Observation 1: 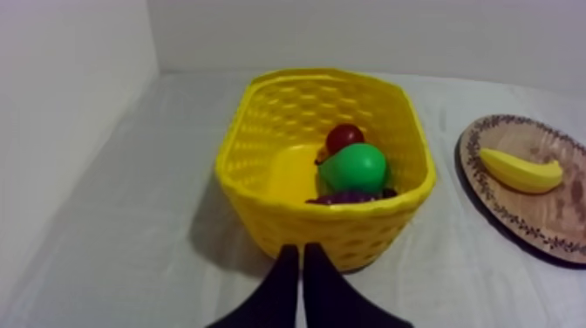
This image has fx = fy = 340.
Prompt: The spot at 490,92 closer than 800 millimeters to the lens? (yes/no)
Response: yes

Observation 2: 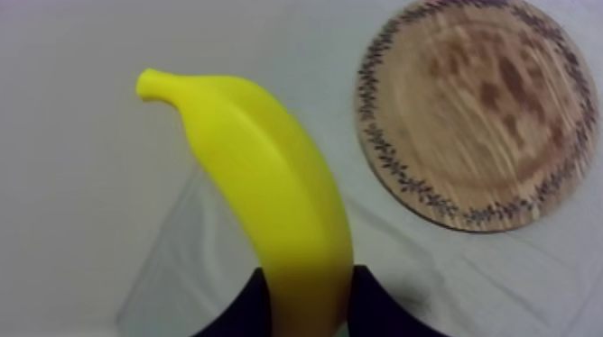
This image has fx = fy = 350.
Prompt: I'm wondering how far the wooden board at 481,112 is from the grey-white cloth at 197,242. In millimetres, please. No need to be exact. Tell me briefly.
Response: The distance is about 464 millimeters.

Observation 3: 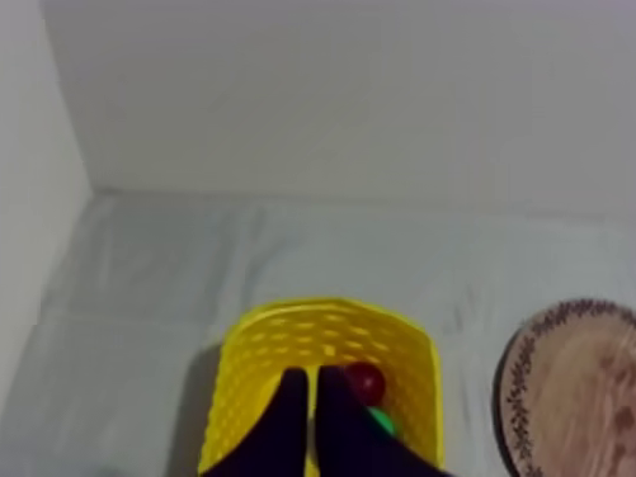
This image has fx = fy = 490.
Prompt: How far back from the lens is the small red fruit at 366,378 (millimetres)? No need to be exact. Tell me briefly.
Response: Depth: 456 millimeters.

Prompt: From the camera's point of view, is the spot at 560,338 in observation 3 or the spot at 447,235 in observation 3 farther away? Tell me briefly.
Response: The spot at 447,235 in observation 3, by depth.

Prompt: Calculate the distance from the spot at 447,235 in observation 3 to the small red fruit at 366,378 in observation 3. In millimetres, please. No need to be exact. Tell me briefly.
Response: Close to 266 millimeters.

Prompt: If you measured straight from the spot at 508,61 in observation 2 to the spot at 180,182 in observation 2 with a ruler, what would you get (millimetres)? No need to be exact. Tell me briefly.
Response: 497 millimeters

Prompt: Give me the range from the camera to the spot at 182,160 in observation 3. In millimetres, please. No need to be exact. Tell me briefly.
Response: I'd estimate 622 millimeters.

